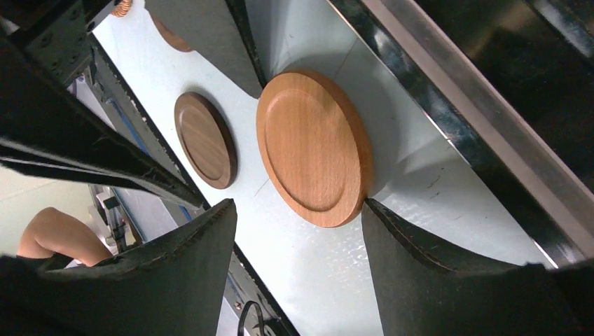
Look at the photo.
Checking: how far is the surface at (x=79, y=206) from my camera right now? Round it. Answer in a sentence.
I'd say 100 cm.
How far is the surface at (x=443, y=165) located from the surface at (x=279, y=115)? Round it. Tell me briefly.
9 cm or so.
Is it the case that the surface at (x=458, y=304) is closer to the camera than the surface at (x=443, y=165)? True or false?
True
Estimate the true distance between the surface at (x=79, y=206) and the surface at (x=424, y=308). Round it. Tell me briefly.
About 121 cm.
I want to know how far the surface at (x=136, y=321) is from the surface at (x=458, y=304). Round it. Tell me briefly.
Estimated: 7 cm.
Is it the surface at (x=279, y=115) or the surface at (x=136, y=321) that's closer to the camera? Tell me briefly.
Going with the surface at (x=136, y=321).
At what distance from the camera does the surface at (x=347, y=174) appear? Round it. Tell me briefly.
About 15 cm.
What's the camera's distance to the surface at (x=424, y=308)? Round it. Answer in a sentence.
The camera is 7 cm from the surface at (x=424, y=308).
